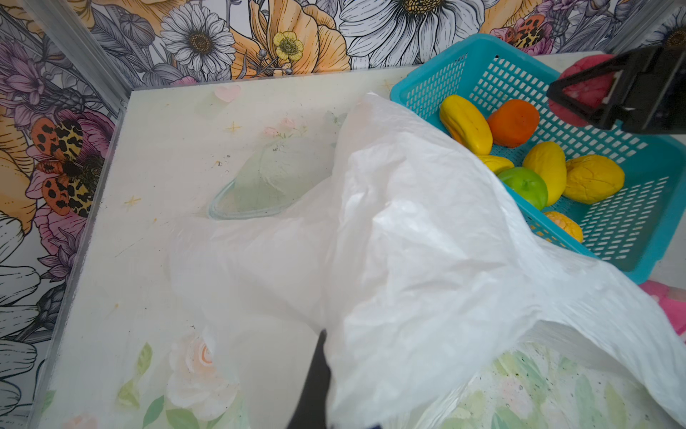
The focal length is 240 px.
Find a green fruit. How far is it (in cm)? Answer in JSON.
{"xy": [520, 177], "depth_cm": 33.9}
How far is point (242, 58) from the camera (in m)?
0.509
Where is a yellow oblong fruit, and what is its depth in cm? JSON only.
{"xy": [544, 159], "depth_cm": 38.2}
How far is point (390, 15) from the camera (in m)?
0.487
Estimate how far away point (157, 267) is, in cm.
33.9
